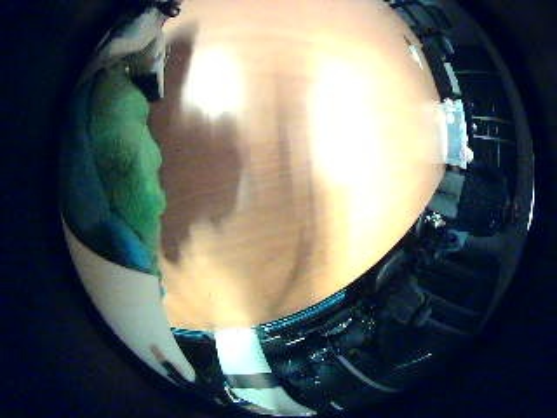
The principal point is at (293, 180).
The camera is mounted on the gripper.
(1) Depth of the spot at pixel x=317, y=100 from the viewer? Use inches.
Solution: 4.8
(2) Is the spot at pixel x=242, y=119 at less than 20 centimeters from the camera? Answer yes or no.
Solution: yes
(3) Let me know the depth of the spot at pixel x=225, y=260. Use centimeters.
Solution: 10.5
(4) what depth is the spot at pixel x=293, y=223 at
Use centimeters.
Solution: 13.0
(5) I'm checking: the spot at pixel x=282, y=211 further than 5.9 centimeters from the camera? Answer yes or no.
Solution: yes
